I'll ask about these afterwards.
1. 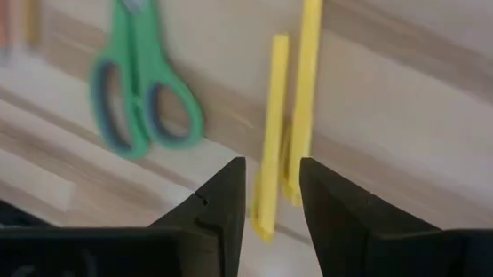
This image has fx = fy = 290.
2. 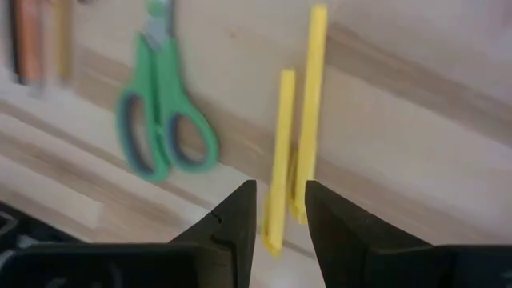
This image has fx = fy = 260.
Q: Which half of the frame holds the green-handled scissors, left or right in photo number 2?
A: left
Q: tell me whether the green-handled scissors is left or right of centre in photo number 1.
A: left
